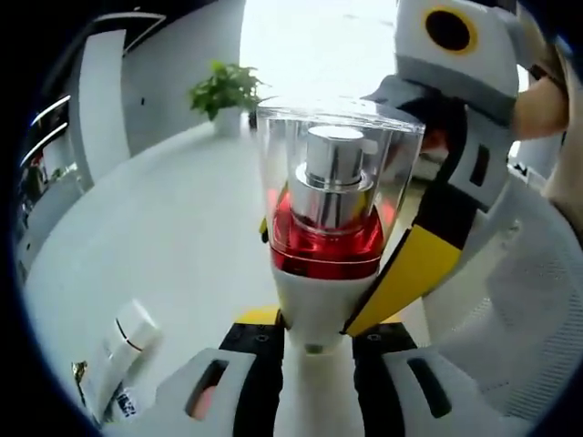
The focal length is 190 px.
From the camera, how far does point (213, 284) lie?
0.182m

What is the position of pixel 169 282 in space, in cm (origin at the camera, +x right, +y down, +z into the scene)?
(-16.3, 6.8, 17.5)

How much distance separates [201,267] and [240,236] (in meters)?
0.067

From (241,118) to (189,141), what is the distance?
0.892 feet

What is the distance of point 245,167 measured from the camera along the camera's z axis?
0.426 meters

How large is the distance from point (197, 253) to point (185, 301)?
0.231 feet

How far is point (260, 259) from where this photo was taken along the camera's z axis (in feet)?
0.702

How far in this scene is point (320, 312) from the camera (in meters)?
0.070

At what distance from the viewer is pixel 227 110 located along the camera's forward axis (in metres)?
0.648

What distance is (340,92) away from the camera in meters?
1.684

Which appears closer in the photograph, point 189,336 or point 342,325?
point 342,325

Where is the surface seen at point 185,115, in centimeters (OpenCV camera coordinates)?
(-157.4, -138.1, 178.1)

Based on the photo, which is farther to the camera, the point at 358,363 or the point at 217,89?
the point at 217,89

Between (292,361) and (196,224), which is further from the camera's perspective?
(196,224)

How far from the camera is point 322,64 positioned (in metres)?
1.476

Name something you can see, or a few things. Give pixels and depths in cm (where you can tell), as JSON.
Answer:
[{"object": "potted plant", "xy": [228, 91], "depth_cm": 59.9}, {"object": "small white tube", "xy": [123, 350]}, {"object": "white tabletop", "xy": [164, 228], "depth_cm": 24.7}]

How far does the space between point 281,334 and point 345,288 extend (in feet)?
0.171

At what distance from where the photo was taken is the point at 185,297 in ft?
0.539
